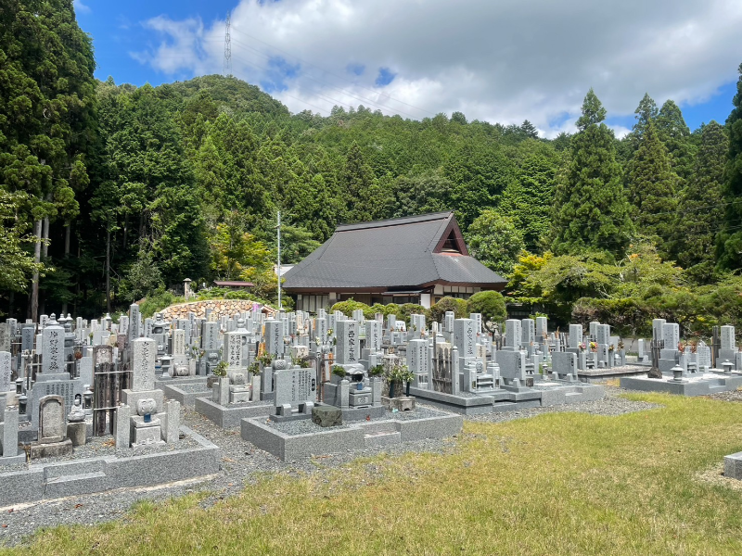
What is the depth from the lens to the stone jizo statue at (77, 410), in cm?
610.0
